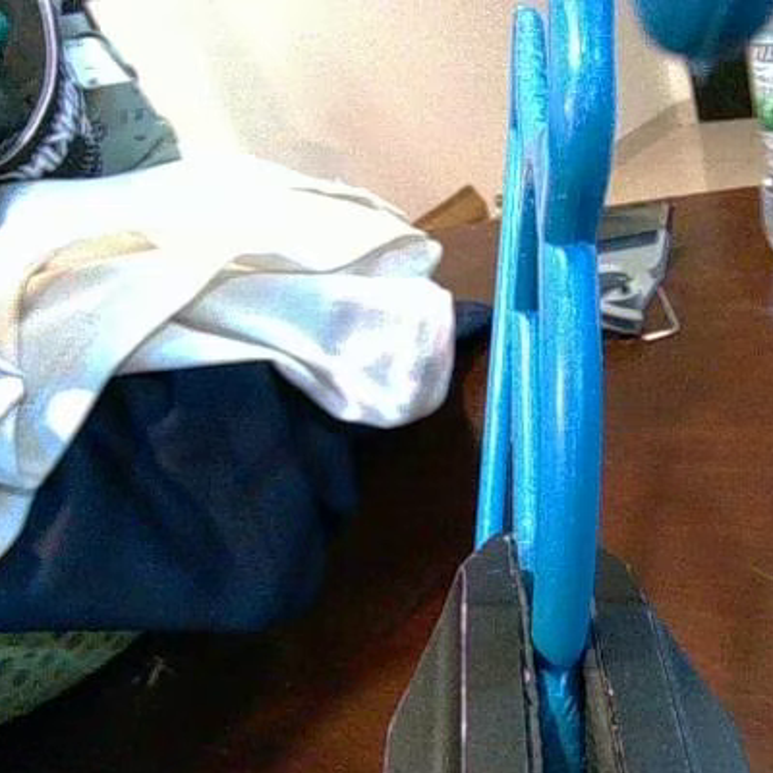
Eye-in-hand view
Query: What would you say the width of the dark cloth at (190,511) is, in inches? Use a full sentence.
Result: The dark cloth at (190,511) is roughly 4.0in across.
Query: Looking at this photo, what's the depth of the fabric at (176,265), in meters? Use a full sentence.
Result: From the lens, the fabric at (176,265) is about 0.233m away.
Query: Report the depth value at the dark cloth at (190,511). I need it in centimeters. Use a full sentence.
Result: The depth of the dark cloth at (190,511) is 24.5cm.
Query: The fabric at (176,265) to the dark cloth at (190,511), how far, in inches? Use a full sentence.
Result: A string stretched from the fabric at (176,265) to the dark cloth at (190,511) would measure 3.0in.
